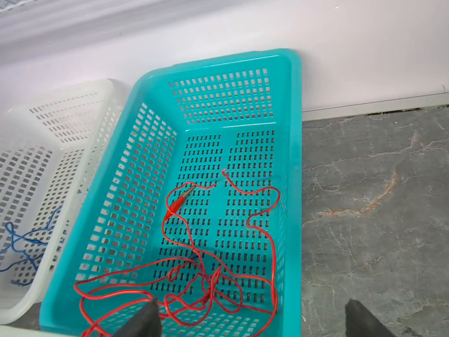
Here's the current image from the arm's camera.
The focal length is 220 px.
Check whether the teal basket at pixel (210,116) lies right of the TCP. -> No.
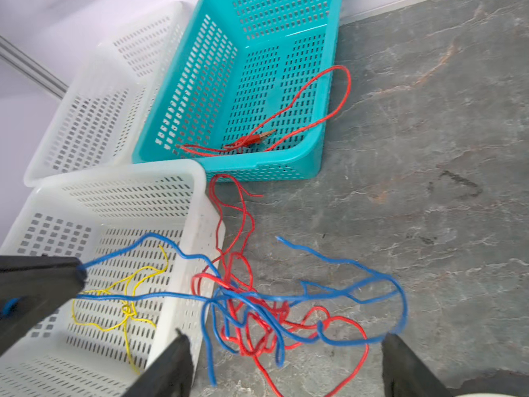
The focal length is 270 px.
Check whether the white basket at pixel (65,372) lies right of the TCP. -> No.
